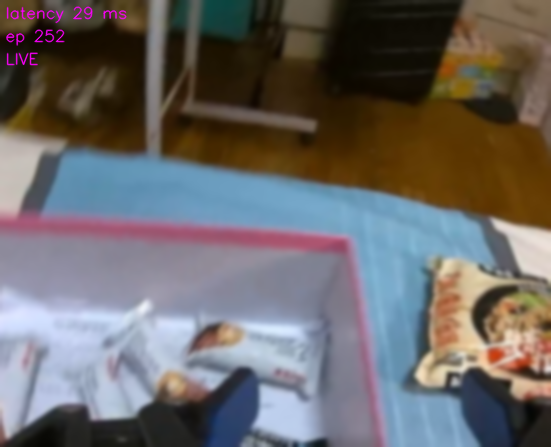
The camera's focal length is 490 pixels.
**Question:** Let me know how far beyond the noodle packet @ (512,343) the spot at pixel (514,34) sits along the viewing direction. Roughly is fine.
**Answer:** 118 cm

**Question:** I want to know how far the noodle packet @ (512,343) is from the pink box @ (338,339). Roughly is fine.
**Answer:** 16 cm

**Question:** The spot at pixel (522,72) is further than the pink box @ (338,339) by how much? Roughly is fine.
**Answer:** 132 cm

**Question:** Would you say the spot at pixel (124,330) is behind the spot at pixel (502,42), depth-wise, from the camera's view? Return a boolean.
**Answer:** false

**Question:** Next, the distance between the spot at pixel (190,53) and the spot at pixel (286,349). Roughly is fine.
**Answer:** 99 cm

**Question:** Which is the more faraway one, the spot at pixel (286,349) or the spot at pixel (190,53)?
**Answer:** the spot at pixel (190,53)

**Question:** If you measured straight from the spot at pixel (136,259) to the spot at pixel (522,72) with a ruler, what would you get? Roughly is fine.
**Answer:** 177 cm

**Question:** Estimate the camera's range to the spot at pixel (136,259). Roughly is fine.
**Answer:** 33 cm

